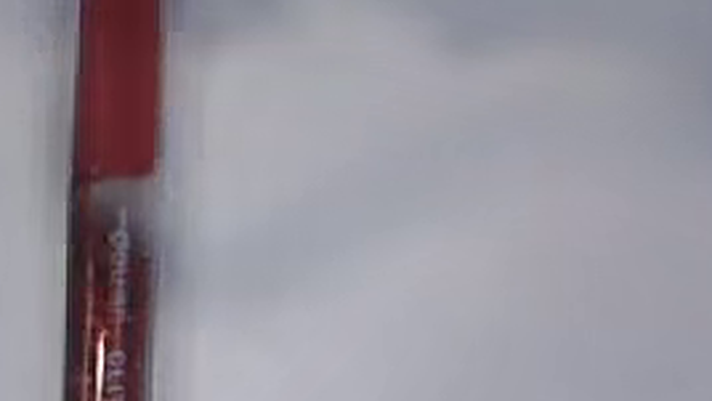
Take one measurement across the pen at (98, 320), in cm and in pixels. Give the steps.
Physical span ~ 1.5 cm
Opposite edges: (64, 319), (154, 323)
Apparent span = sqrt((154 - 64)**2 + (323 - 319)**2) = 90 px
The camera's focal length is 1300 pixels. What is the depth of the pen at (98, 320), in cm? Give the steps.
Distance = focal length * physical span / apparent span = 1300 * 1.5 / 90 = 21.7 cm
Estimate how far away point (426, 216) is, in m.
0.216
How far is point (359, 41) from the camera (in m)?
0.211
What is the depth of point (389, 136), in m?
0.214
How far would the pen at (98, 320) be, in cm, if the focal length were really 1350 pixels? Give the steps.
Distance = focal length * physical span / apparent span = 1350 * 1.5 / 90 = 22.5 cm
